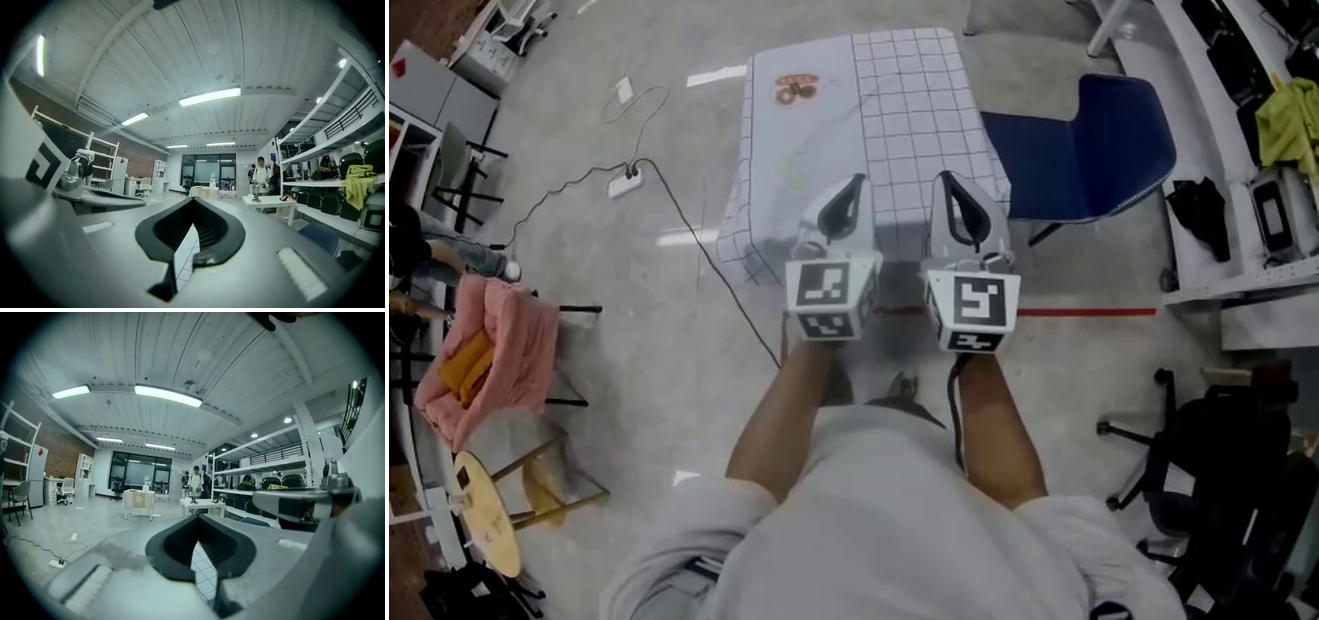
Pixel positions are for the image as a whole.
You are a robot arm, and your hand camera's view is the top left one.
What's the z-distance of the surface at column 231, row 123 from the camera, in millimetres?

It's about 2479 millimetres away.

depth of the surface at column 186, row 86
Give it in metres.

About 1.453 metres from the camera.

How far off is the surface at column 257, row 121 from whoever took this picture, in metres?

I'd estimate 2.193 metres.

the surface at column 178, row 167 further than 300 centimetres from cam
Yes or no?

Yes.

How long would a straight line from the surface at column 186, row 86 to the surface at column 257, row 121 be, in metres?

~2.106 metres

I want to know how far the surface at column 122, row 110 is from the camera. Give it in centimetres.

199.3 centimetres.

